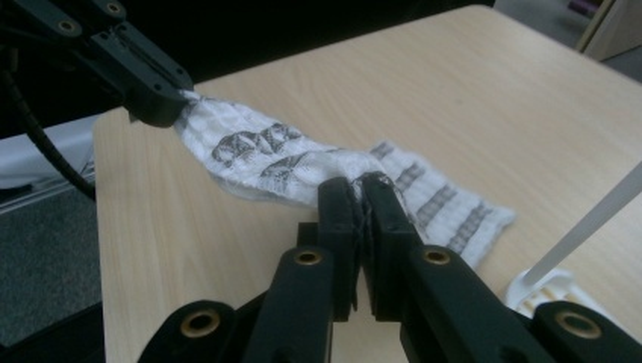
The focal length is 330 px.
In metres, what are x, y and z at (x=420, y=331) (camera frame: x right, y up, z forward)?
(0.021, -0.031, 0.068)

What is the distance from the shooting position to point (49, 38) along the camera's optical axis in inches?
4.75

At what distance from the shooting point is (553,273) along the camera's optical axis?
21.7cm

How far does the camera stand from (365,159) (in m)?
0.11

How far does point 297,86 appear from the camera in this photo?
1.293 ft

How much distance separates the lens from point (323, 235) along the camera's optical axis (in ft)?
0.25

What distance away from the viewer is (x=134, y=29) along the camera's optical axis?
139 millimetres

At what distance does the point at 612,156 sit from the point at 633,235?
9.0 cm

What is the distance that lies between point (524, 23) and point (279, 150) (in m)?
2.00

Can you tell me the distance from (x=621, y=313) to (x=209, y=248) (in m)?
0.30

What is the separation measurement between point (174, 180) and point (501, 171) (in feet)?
1.01

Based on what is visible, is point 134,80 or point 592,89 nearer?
point 134,80

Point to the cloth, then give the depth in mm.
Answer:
(303,168), 112 mm

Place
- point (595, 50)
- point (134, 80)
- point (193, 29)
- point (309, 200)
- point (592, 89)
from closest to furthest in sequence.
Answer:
point (309, 200) < point (134, 80) < point (592, 89) < point (193, 29) < point (595, 50)

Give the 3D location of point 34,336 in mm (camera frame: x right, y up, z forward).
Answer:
(-344, -186, 394)

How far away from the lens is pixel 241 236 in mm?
272

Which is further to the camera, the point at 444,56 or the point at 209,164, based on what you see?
the point at 444,56

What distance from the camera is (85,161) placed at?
1.25 m
